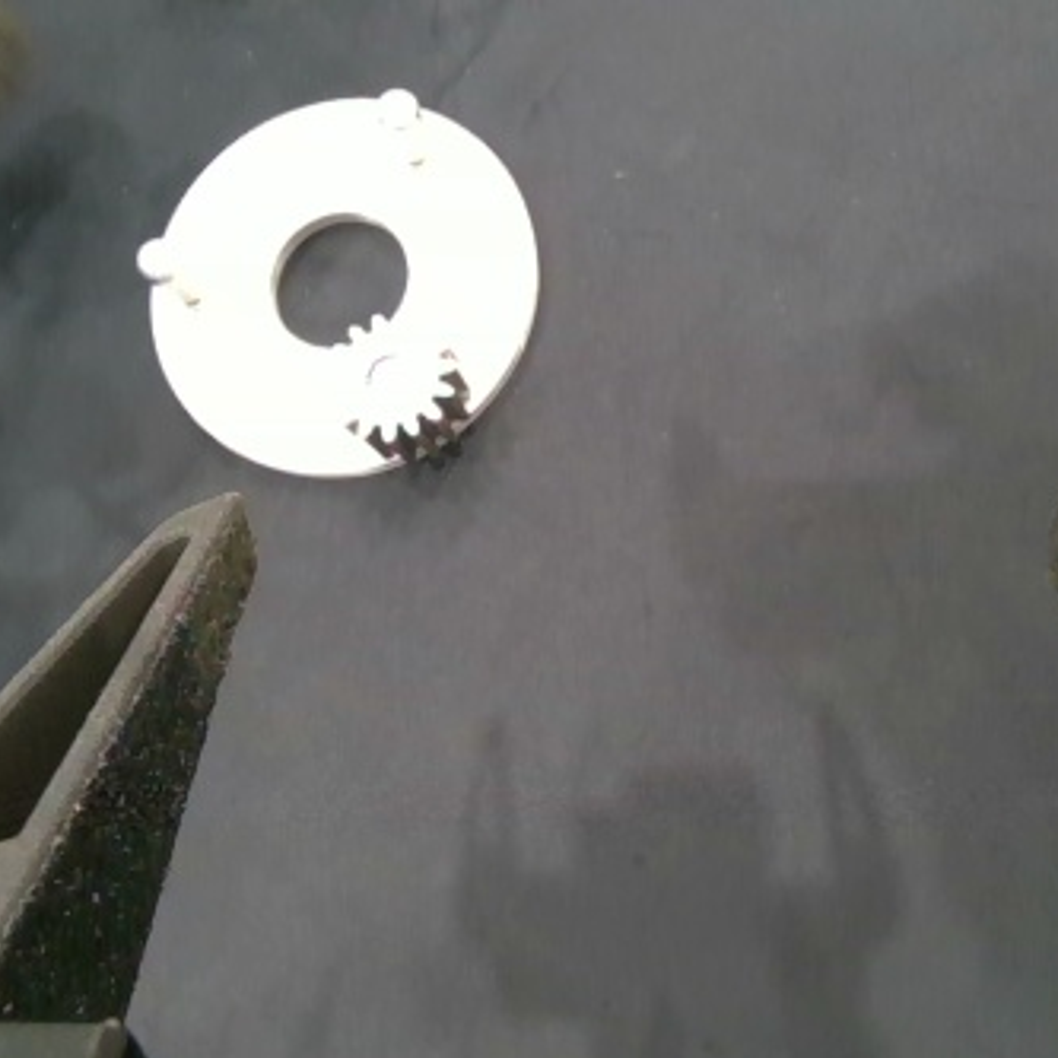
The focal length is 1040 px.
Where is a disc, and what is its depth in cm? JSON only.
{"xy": [478, 271], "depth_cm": 35.0}
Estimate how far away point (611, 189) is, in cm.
35.7
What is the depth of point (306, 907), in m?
0.33
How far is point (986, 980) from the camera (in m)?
0.30
